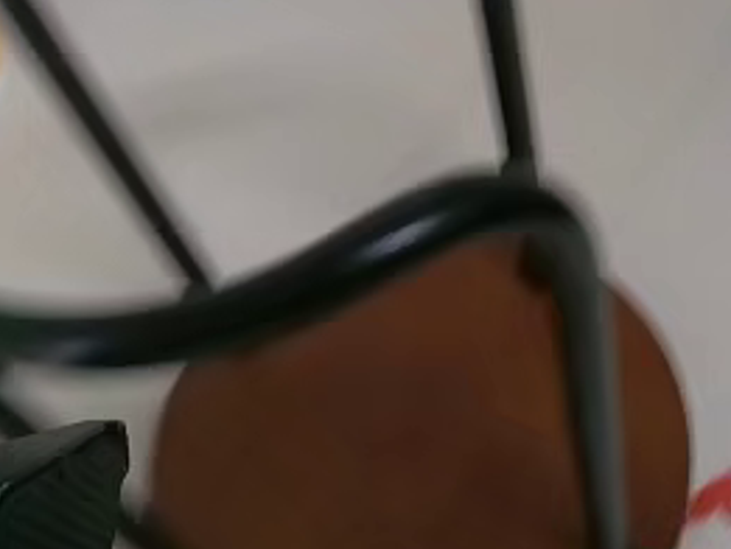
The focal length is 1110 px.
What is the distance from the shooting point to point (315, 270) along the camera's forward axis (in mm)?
94

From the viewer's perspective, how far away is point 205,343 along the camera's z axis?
93 mm

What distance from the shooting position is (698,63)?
0.271 meters

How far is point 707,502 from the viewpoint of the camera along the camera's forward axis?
0.211 meters

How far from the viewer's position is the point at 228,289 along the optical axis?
3.72 inches

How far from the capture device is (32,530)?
0.261ft

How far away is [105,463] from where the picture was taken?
0.098m
